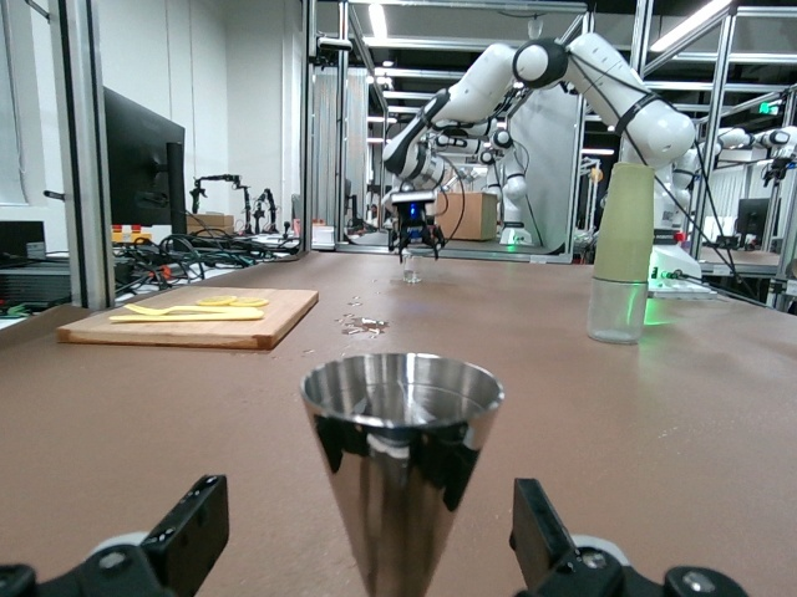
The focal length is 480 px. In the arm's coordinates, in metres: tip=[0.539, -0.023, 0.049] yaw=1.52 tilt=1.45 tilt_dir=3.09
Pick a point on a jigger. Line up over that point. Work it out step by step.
Jigger: pixel (419, 469)
Spot straight below the gripper: below the picture
Gap right in the picture ≈ 0.013 m
Gap up in the picture ≈ -0.058 m, ignoring height (the point only appears above the landing spot because of the viewpoint)
Picture right, in the arm's axes = (cos(yaw), sin(yaw)) = (cos(1.52), sin(1.52)) = (0.051, 0.999)
Picture up, in the arm's axes = (-sin(yaw), cos(yaw)) = (-0.999, 0.051)
Move = gap right * picture right + gap up * picture up = 0.013 * (0.051, 0.999) + (-0.058) * (-0.999, 0.051) = (0.059, 0.010) m
Goal = tip + move = (0.539, -0.023) + (0.059, 0.010) = (0.598, -0.013) m
Length of the move = sqrt(0.059^2 + 0.010^2) = 0.060 m
Lined up to begin with (within 0.02 m)? 0.060 >= 0.02, so no
